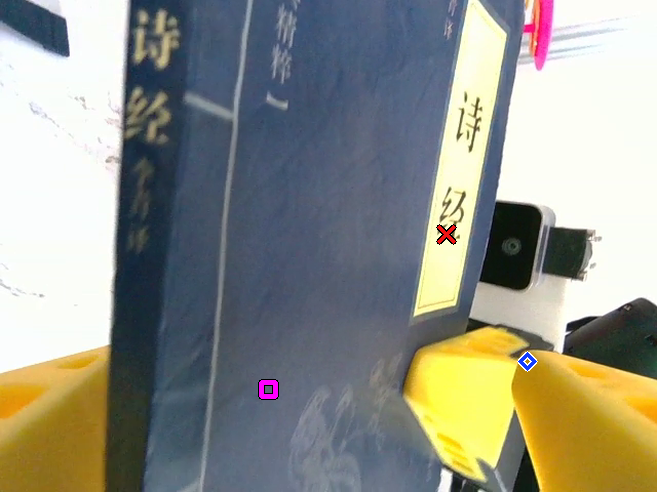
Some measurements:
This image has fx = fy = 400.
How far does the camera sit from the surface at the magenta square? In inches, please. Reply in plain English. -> Seen from the camera, the surface at the magenta square lies at a depth of 2.6 inches.
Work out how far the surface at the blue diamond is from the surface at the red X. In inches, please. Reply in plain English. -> The 3D distance between the surface at the blue diamond and the surface at the red X comes to 1.7 inches.
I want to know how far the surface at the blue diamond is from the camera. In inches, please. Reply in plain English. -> The depth of the surface at the blue diamond is 3.5 inches.
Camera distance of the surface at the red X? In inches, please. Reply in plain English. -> The camera depth at the surface at the red X is 4.7 inches.
